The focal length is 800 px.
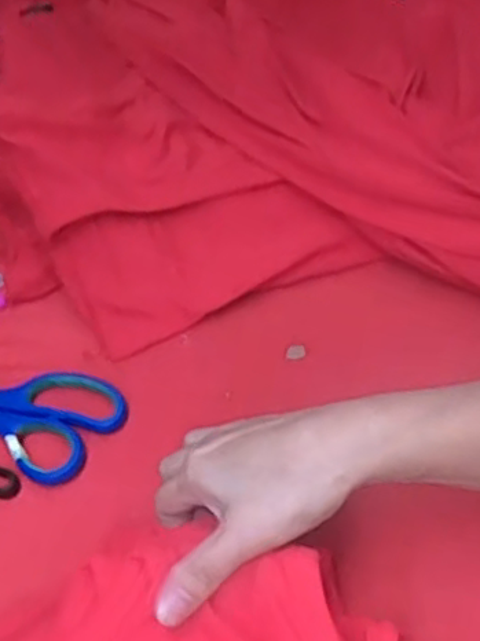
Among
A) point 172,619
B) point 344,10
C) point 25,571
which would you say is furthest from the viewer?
point 344,10

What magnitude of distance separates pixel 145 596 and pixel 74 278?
230 mm

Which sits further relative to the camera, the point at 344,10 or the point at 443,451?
the point at 344,10

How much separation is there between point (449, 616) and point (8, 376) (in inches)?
11.96

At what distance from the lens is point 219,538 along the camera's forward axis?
0.346 m

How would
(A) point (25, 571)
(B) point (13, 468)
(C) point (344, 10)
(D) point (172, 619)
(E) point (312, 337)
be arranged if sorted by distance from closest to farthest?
(D) point (172, 619)
(A) point (25, 571)
(B) point (13, 468)
(E) point (312, 337)
(C) point (344, 10)

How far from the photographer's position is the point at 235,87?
56.8 cm

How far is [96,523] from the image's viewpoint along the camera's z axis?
426 mm

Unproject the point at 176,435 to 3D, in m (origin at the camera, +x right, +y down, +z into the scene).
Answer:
(-0.037, 0.068, 0.468)

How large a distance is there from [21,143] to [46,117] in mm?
23

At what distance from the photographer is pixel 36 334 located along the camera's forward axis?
527 mm

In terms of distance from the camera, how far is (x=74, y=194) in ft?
1.698

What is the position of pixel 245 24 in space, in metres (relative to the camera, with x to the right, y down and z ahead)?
(0.005, -0.204, 0.606)

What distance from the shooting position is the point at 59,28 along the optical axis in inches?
23.29

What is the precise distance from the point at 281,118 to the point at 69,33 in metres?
0.164

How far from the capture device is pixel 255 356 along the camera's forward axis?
1.652 ft

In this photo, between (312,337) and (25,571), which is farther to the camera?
(312,337)

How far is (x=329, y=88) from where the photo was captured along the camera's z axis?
0.550m

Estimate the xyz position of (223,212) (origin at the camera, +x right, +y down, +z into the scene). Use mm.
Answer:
(-10, -68, 538)

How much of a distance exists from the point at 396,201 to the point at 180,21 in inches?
9.05

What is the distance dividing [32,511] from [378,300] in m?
0.249

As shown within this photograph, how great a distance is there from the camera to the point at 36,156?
51.6cm

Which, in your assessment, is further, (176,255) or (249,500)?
(176,255)
